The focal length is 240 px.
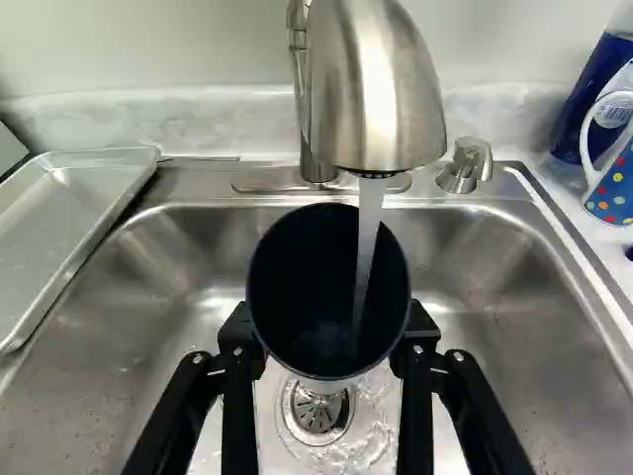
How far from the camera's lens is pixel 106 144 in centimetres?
38.6

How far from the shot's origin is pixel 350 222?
14.1 centimetres

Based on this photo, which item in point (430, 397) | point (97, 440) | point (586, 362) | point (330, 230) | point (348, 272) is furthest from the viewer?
point (97, 440)

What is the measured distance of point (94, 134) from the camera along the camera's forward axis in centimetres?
37.4

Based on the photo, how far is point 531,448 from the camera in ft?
0.865

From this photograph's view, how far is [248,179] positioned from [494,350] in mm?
440

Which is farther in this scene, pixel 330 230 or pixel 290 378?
pixel 290 378

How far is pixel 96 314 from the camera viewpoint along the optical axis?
0.900ft

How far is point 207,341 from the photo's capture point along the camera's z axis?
1.309ft

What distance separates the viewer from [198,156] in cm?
39.4

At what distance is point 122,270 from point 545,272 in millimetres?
510

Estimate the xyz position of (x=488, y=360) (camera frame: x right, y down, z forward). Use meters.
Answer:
(0.243, 0.170, 0.348)

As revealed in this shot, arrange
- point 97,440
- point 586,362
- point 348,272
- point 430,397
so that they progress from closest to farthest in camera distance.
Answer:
1. point 430,397
2. point 348,272
3. point 586,362
4. point 97,440

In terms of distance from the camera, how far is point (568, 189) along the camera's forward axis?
31.4cm

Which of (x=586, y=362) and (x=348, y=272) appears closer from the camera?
(x=348, y=272)

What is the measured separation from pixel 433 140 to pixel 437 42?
1.079 feet

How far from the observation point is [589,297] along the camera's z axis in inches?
8.48

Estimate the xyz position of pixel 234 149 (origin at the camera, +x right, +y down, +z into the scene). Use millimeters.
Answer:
(-149, -160, 387)

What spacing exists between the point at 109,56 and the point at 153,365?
1.474ft

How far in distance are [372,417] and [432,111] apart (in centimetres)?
39.8

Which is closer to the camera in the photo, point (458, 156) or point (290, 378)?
point (458, 156)

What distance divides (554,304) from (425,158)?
280 millimetres

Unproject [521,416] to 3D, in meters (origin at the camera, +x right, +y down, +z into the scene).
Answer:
(0.242, 0.209, 0.282)
